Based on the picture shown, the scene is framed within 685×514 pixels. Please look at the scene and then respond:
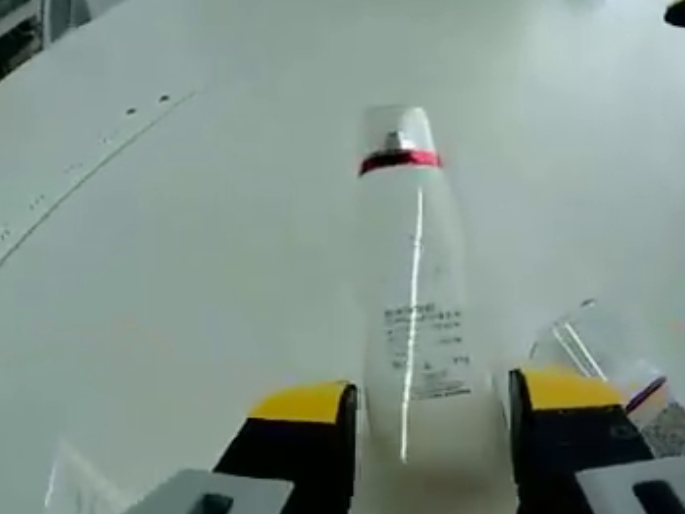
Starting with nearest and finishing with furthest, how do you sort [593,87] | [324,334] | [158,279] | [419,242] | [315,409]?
[315,409]
[419,242]
[324,334]
[158,279]
[593,87]

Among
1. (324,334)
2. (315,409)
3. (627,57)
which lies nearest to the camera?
(315,409)

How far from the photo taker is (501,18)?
0.34 metres

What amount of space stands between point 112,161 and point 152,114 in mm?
60

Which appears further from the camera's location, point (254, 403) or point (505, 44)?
point (505, 44)

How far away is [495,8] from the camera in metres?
0.36

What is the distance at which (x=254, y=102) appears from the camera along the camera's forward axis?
0.29 metres

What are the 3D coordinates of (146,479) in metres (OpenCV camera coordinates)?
(-0.083, 0.092, 0.138)

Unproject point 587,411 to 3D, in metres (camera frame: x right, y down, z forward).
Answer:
(0.050, 0.036, 0.074)

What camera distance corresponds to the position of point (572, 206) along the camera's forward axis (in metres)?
0.18

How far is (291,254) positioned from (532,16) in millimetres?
353

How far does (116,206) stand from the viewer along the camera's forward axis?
0.24 meters

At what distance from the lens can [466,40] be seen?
0.32 meters

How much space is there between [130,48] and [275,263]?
1.467 ft

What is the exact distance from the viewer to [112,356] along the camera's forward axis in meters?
0.17

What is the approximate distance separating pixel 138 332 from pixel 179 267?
1.59 inches

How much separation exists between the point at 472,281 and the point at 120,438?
0.556ft

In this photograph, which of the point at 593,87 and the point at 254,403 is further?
the point at 593,87

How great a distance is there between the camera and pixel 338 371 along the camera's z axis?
157mm

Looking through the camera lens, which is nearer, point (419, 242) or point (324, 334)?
point (419, 242)

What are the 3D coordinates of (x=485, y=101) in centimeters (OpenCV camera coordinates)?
(9.4, -10.4, 25.2)

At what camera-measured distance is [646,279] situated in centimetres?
15.1

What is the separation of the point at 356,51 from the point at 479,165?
0.18 metres
